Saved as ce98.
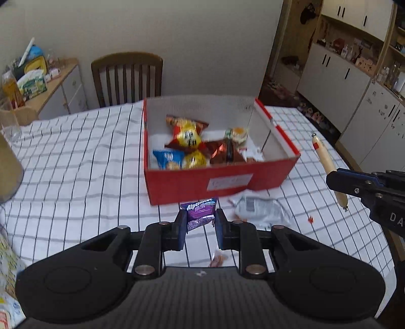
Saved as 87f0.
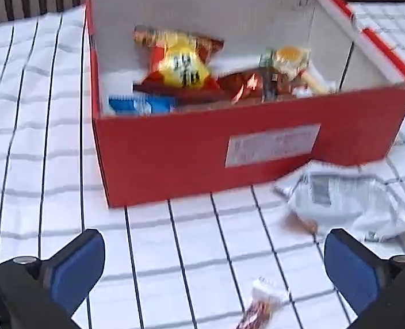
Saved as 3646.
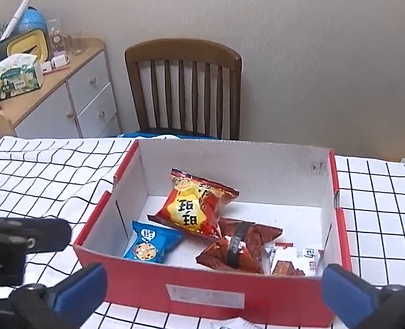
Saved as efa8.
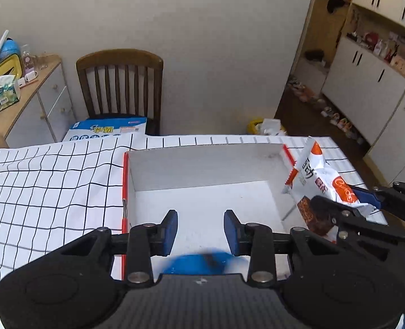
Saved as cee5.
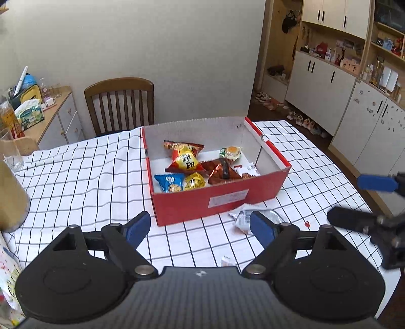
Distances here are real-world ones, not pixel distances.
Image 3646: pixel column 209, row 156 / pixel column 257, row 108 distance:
85.8 cm
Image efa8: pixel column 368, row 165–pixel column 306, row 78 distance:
145.1 cm
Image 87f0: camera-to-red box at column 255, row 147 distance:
34.7 cm
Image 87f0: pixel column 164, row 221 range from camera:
36.4 cm
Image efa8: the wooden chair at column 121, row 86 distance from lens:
98.0 cm
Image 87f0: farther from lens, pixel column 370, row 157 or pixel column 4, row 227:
pixel column 370, row 157
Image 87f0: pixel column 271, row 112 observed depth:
31.9 cm
